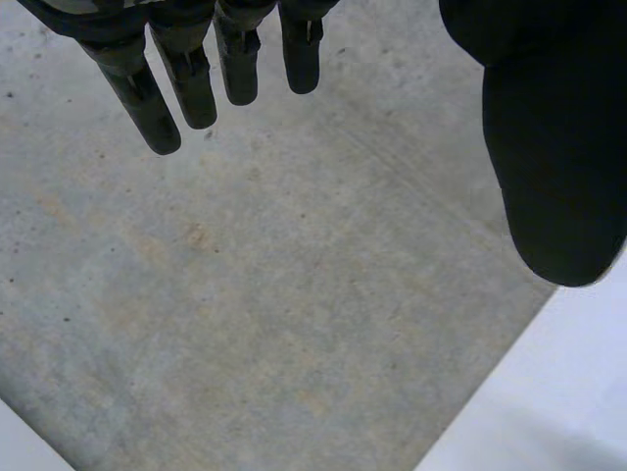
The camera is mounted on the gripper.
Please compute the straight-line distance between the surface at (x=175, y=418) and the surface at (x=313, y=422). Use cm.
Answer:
17.9 centimeters
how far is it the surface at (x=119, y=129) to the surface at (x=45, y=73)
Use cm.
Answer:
13.5 centimeters
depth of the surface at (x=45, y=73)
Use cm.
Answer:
53.4 centimeters
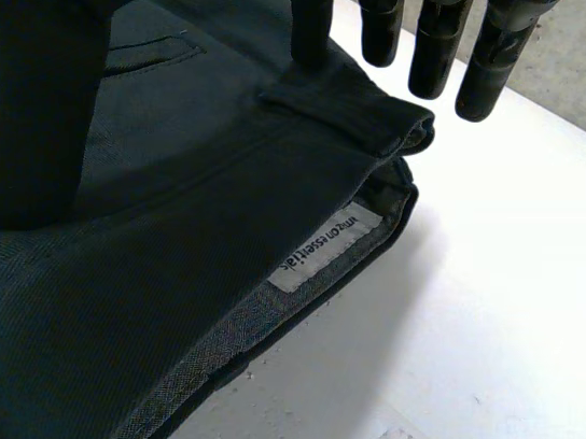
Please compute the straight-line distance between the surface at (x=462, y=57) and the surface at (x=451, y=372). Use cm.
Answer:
53.9 centimeters
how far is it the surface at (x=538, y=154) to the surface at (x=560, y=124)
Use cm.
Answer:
16.3 centimeters
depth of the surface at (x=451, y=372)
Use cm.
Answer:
15.0 centimeters
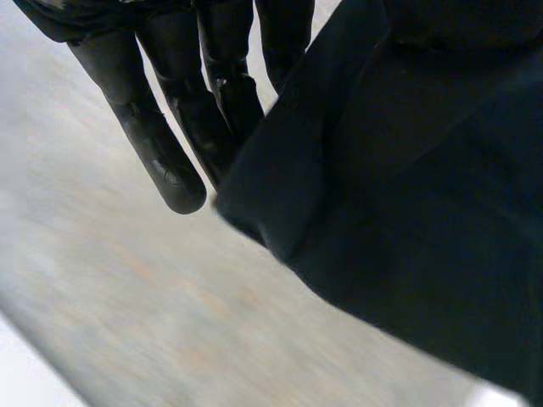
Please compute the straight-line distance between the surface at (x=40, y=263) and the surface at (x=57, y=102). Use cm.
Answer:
32.9 centimeters
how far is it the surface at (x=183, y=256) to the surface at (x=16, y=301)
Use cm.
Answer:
32.3 centimeters
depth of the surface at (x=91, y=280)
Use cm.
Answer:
61.6 centimeters
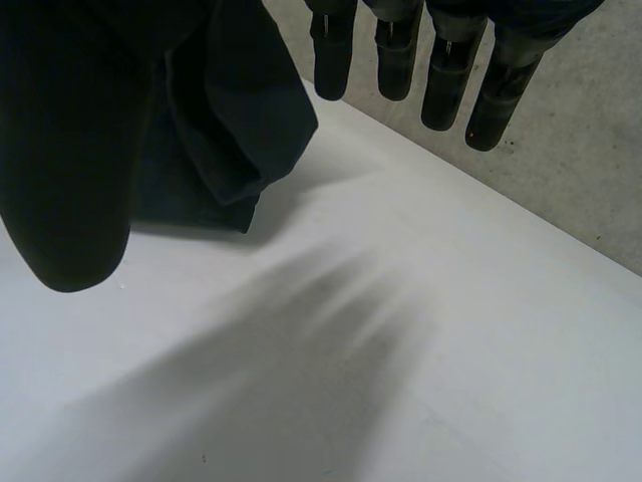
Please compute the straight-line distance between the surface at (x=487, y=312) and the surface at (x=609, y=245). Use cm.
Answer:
45.0 centimeters
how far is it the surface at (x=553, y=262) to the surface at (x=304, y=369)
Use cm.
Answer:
39.5 centimeters
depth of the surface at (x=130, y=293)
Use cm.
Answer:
19.0 centimeters
